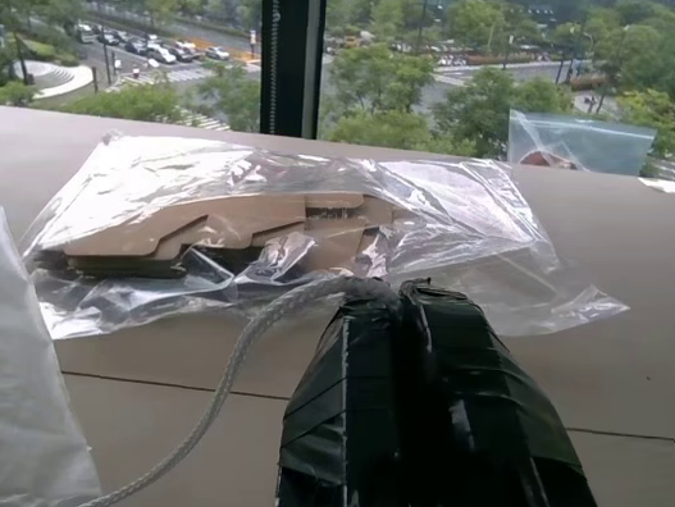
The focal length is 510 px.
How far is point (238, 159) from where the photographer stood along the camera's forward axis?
40.2cm

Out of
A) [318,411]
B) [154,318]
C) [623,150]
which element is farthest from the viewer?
[623,150]

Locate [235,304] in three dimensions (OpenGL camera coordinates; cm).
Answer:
(-5.9, -2.9, -29.2)

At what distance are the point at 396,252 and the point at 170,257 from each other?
5.36 inches

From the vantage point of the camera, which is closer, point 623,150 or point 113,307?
point 113,307

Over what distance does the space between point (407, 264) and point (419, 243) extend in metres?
0.020

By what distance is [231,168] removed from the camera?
386mm

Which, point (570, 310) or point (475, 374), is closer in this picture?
point (475, 374)

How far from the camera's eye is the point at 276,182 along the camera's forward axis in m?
0.372

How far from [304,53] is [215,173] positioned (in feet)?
1.695

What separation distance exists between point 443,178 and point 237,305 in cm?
19.5

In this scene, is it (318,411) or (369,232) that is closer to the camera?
(318,411)

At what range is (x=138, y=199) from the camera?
0.347 meters

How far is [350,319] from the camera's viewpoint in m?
0.080

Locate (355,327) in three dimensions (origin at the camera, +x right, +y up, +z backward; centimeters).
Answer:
(0.3, -1.1, -7.8)

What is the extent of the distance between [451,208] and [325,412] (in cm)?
30.9

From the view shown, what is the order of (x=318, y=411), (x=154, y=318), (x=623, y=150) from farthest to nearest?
(x=623, y=150) → (x=154, y=318) → (x=318, y=411)

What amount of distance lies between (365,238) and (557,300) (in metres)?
0.125

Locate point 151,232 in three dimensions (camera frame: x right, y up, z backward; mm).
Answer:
(-114, 13, -311)

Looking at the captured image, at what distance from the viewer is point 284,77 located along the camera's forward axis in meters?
0.830

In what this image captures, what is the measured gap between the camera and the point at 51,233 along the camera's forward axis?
1.037 feet

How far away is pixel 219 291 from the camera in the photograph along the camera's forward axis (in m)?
0.286

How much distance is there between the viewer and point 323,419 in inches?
2.47
